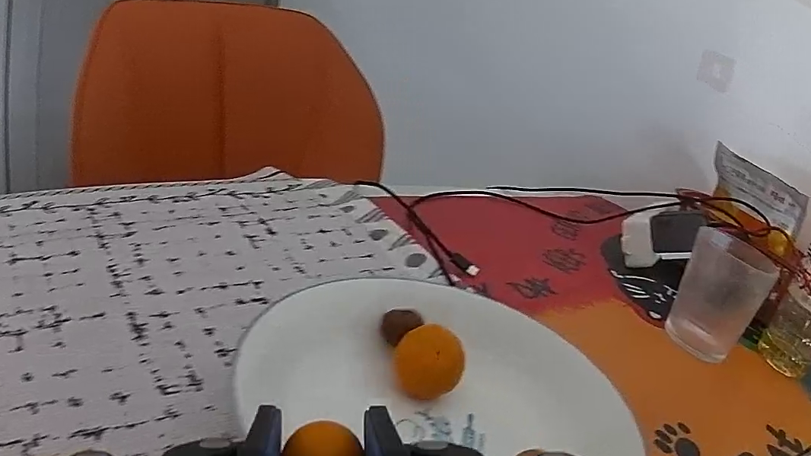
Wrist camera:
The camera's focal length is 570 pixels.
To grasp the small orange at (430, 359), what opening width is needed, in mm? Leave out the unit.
37
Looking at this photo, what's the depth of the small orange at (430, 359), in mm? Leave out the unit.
286
